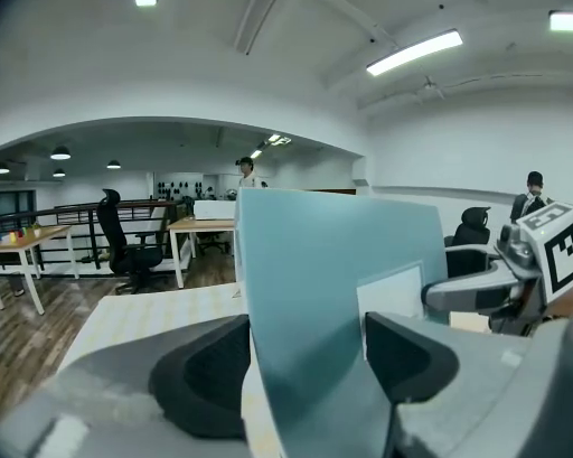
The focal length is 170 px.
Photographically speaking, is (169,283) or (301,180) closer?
(169,283)

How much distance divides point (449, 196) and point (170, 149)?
757.7 centimetres

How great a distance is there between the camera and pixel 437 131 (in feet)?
6.151

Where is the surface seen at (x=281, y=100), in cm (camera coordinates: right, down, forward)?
(-12.1, -201.7, 229.8)

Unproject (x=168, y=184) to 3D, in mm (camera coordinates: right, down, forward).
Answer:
(-4745, -1775, 6072)

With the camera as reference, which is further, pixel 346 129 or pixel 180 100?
pixel 346 129

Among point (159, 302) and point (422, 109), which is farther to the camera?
point (422, 109)

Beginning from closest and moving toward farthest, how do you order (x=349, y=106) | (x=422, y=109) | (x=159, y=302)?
(x=159, y=302) < (x=422, y=109) < (x=349, y=106)

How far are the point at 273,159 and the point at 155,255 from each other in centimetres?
582.0

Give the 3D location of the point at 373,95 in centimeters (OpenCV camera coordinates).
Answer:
(158.4, -257.3, 248.4)

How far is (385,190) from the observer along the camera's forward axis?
2995 millimetres

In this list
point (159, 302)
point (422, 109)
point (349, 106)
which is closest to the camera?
point (159, 302)

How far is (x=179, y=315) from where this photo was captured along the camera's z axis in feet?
1.329

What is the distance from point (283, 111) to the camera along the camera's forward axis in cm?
234.9

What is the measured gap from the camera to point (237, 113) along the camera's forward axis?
2.114 meters

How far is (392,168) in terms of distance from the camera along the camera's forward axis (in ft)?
8.948

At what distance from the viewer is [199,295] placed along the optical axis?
0.511 metres

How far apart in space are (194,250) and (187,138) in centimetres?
467.0

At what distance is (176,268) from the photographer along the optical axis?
174.7cm

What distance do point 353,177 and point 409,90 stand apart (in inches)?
79.12

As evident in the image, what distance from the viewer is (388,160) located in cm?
276.8

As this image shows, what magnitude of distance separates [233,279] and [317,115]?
9.489 feet

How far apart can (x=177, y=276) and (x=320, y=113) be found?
3239 mm
